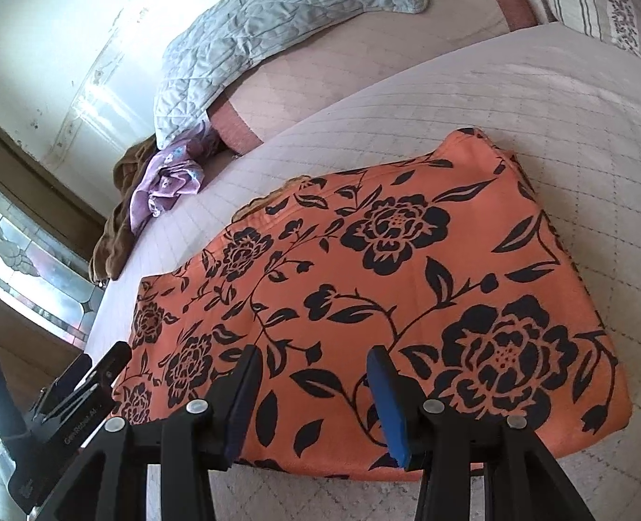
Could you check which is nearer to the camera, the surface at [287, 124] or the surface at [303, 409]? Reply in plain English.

The nearer one is the surface at [303, 409].

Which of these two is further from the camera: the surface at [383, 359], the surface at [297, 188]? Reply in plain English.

The more distant is the surface at [297, 188].

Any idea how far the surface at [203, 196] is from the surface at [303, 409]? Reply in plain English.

Somewhere around 52.4 cm.

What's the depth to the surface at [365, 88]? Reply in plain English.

Depth: 46.1 cm.

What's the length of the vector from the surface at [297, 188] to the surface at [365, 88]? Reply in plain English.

31.4 cm

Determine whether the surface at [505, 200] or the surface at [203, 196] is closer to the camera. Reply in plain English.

The surface at [505, 200] is the nearer one.

